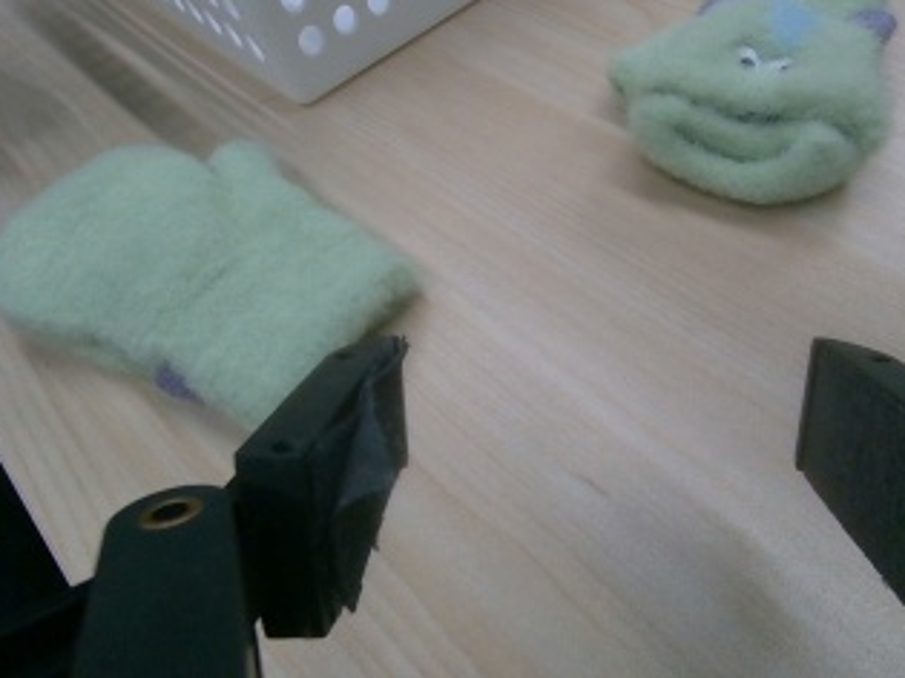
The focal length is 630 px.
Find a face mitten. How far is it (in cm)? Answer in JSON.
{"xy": [176, 268], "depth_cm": 15.8}
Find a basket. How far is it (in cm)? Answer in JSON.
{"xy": [303, 35], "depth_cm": 21.2}
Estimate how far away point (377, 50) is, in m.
0.236
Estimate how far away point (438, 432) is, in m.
0.152
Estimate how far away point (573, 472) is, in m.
0.143
